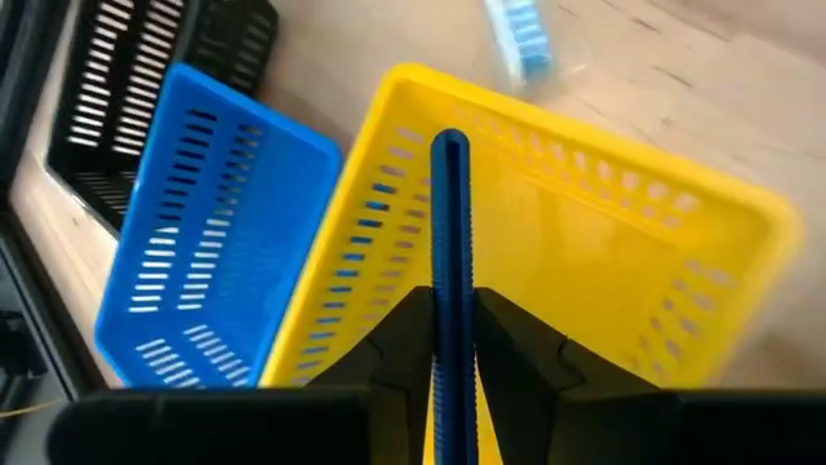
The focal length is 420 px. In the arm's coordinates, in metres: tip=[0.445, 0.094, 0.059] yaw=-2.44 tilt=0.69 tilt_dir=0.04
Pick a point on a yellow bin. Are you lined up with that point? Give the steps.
Yellow bin: pixel (633, 244)
Going straight down, the gripper lands at: (530, 293)
Error right in the picture ≈ 0.035 m
Error up in the picture ≈ 0.019 m
Picture right, in the arm's axes = (cos(yaw), sin(yaw)) = (cos(-2.44), sin(-2.44)) = (-0.764, -0.645)
Picture up, in the arm's axes = (-sin(yaw), cos(yaw)) = (0.645, -0.764)
Move = error right * picture right + error up * picture up = 0.035 * (-0.764, -0.645) + 0.019 * (0.645, -0.764) = (-0.014, -0.037) m
New position = tip + move = (0.445, 0.094) + (-0.014, -0.037) = (0.431, 0.057) m
Length of the move = sqrt((-0.014)^2 + (-0.037)^2) = 0.040 m
Lined up (within 0.02 m)? 0.040 >= 0.02, so no
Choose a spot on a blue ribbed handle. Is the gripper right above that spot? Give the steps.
Blue ribbed handle: pixel (454, 379)
Going straight down, the gripper lands at: (530, 293)
Error right in the picture ≈ 0.007 m (measured parallel to the ground, though from here the point appears left of the landing spot)
Error up in the picture ≈ -0.013 m
Picture right, in the arm's axes = (cos(yaw), sin(yaw)) = (cos(-2.44), sin(-2.44)) = (-0.764, -0.645)
Picture up, in the arm's axes = (-sin(yaw), cos(yaw)) = (0.645, -0.764)
Move = error right * picture right + error up * picture up = 0.007 * (-0.764, -0.645) + (-0.013) * (0.645, -0.764) = (-0.014, 0.005) m
New position = tip + move = (0.445, 0.094) + (-0.014, 0.005) = (0.431, 0.099) m
Length of the move = sqrt((-0.014)^2 + 0.005^2) = 0.015 m
Lined up (within 0.02 m)? 0.015 < 0.02, so yes
